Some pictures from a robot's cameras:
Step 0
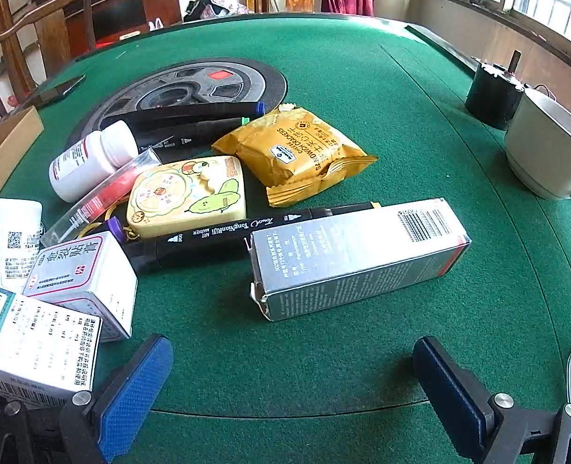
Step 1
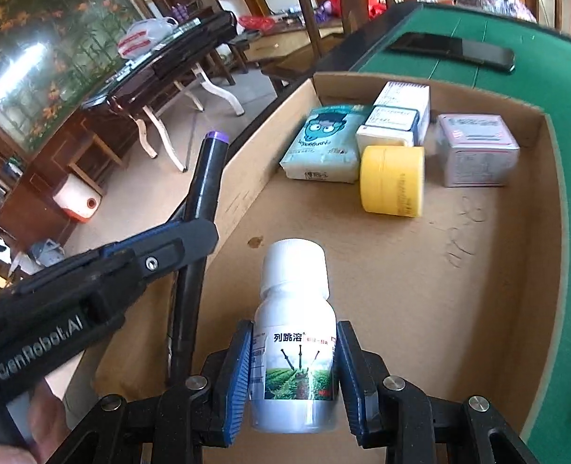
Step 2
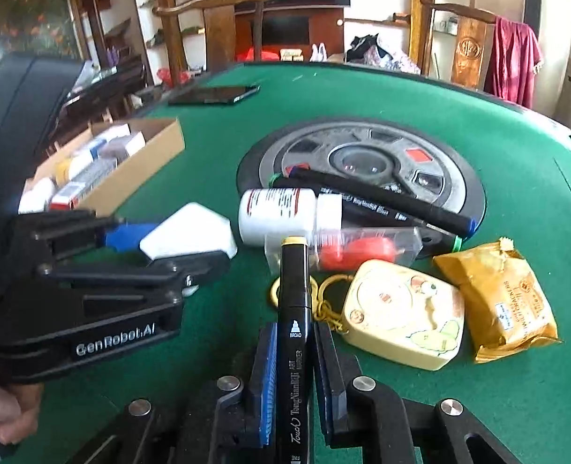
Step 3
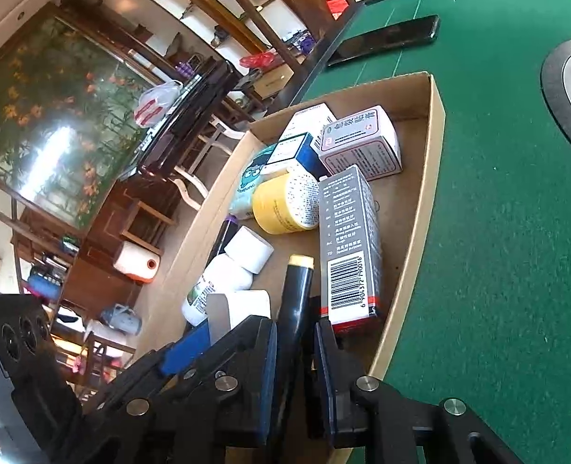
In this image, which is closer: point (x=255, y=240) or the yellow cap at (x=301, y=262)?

the yellow cap at (x=301, y=262)

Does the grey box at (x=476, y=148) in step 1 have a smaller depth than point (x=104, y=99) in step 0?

yes

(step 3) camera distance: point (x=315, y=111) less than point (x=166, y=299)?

yes

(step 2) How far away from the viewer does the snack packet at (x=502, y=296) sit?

4 in

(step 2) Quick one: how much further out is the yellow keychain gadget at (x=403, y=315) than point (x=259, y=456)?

1 in

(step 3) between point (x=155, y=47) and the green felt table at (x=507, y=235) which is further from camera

point (x=155, y=47)

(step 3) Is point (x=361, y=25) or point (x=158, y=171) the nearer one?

point (x=361, y=25)

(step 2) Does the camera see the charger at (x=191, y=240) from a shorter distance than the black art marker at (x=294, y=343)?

no

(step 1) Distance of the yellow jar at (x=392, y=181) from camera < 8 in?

yes

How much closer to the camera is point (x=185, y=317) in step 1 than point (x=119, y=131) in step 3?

92 in

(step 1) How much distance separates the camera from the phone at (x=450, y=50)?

10 in

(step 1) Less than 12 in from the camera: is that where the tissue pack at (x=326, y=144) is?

yes

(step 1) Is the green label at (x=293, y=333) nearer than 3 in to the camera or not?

no

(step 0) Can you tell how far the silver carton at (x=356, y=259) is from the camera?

4 in

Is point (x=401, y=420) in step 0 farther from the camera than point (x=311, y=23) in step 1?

no

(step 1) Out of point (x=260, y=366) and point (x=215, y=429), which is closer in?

point (x=215, y=429)

